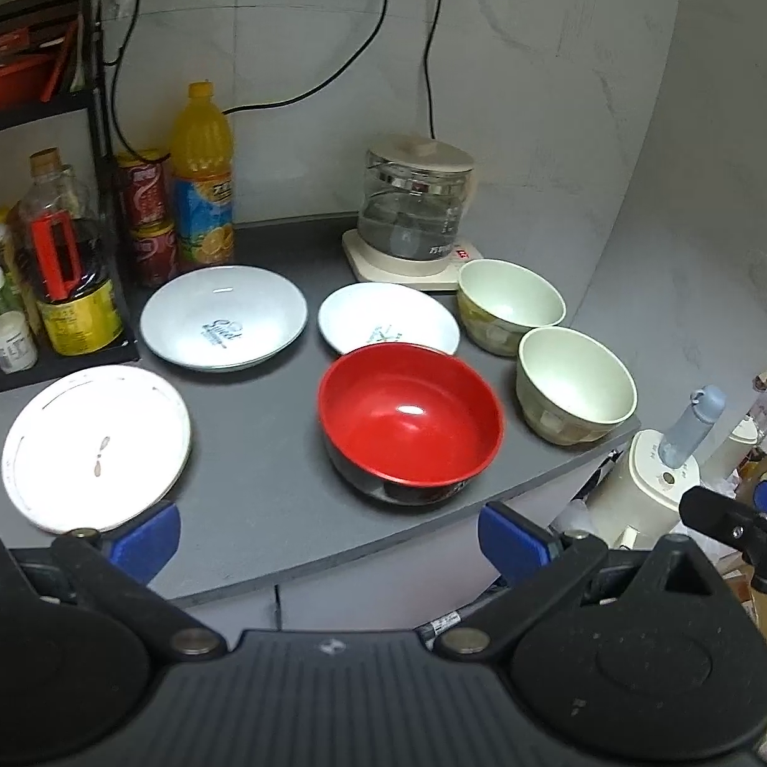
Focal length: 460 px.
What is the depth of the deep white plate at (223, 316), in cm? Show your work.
Physical size ~ 20.1 cm
Edges: (140, 327), (308, 310)
Size in the image = sqrt((308 - 140)**2 + (327 - 310)**2) = 169 px
Distance from the camera = focal length * physical size / size in the image = 460 * 20.1 / 169 = 54.7 cm
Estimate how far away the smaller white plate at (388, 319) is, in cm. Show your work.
Physical size ~ 17.4 cm
Edges: (317, 318), (454, 318)
Size in the image = 454 - 317 = 137 px
Distance from the camera = focal length * physical size / size in the image = 460 * 17.4 / 137 = 58.4 cm
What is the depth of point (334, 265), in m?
0.680
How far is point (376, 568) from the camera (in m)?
0.469
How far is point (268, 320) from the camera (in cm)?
56.2
